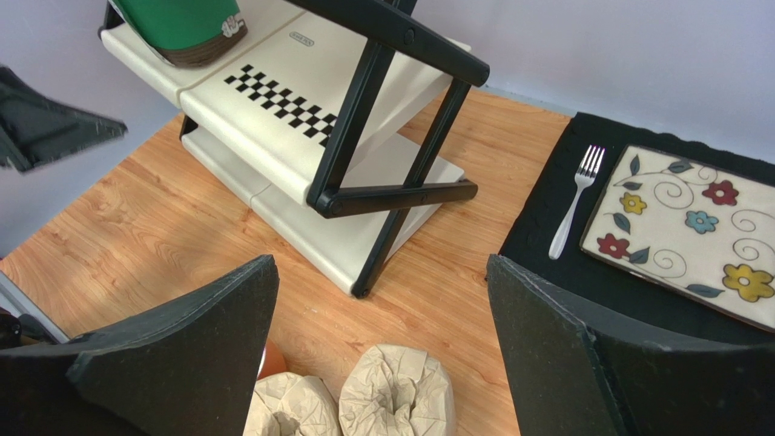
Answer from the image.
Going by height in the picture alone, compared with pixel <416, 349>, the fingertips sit higher.
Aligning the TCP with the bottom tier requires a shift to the left.
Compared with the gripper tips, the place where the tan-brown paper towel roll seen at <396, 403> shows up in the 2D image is lower.
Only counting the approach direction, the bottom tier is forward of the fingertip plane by 23.8 cm.
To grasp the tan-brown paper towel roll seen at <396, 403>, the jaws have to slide right.
